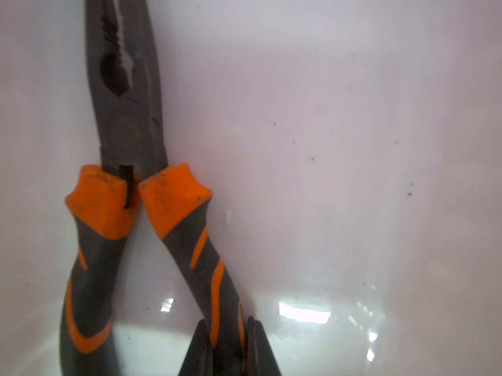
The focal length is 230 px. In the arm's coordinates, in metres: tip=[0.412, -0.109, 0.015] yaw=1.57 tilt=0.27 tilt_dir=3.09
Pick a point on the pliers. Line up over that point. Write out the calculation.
Pliers: at (228, 363)
Spot straight below the gripper: (238, 328)
Error right in the picture ≈ -0.003 m
Error up in the picture ≈ 0.004 m
Picture right, in the arm's axes = (cos(yaw), sin(yaw)) = (cos(1.57), sin(1.57)) = (0.001, 1.000)
Picture up, in the arm's axes = (-sin(yaw), cos(yaw)) = (-1.000, 0.001)
Move = error right * picture right + error up * picture up = -0.003 * (0.001, 1.000) + 0.004 * (-1.000, 0.001) = (-0.004, -0.003) m
Target = tip + move = (0.412, -0.109) + (-0.004, -0.003) = (0.408, -0.112) m
Distance to move = sqrt((-0.004)^2 + (-0.003)^2) = 0.005 m
Lined up to begin with (within 0.02 m)? 0.005 < 0.02, so yes
